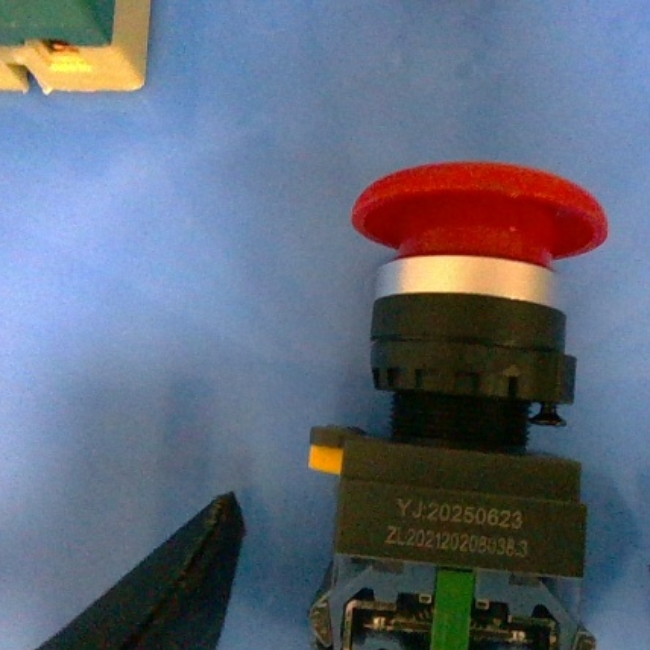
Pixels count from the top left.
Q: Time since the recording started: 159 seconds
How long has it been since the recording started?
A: It has been 159 seconds since the recording started.
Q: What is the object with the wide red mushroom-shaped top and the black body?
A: A push button switch
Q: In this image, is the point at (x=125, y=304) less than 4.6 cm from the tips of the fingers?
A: Nope.
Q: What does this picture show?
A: A red mushroom-head push button switch with a black body lies on a blue surface, with a dark pointed gripper finger at the lower left and part of a green and beige object in the top left corner.
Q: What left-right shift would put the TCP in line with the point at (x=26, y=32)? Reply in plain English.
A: The lateral shift required before the jaws line up with the point at (x=26, y=32) is 6.8 cm to the left.
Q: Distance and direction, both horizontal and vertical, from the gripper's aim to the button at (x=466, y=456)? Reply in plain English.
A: To face the button at (x=466, y=456) head-on, the hand should translate 0.2 cm to the right and 2.1 cm up.
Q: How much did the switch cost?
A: I can't tell its price from the photo.
